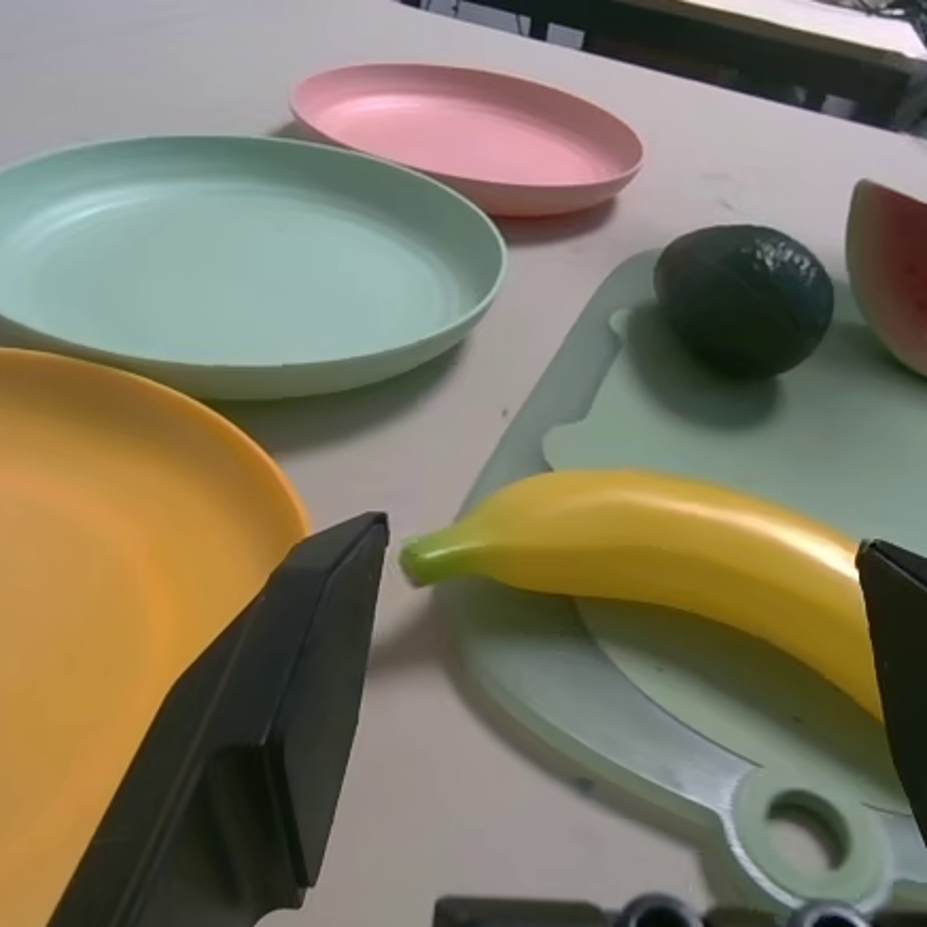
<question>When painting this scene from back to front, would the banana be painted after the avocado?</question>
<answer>yes</answer>
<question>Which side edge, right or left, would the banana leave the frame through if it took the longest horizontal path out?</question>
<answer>left</answer>
